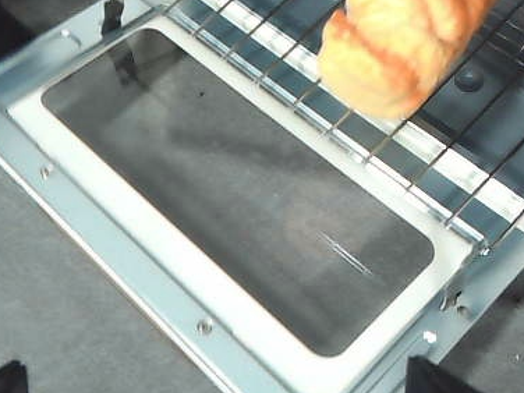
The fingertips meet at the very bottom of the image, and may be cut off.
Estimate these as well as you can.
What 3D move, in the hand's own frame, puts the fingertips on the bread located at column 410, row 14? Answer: right: 8.3 cm, up: 6.0 cm, forward: 18.3 cm
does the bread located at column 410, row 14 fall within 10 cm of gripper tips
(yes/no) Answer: no
